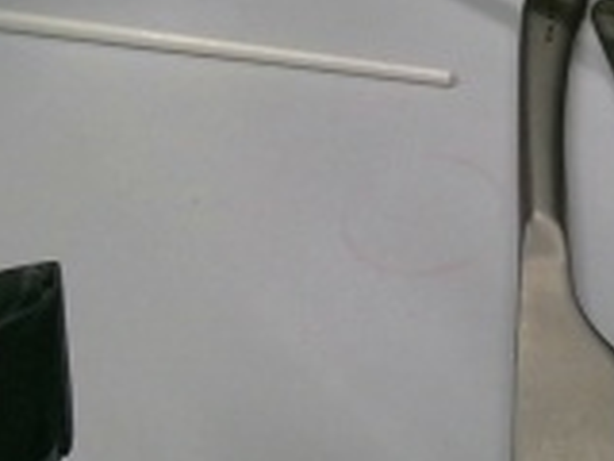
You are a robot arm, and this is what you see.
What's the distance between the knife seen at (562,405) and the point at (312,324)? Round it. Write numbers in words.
Six centimetres.
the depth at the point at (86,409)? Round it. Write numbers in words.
Eighteen centimetres.
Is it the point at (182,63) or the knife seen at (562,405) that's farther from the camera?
The point at (182,63).
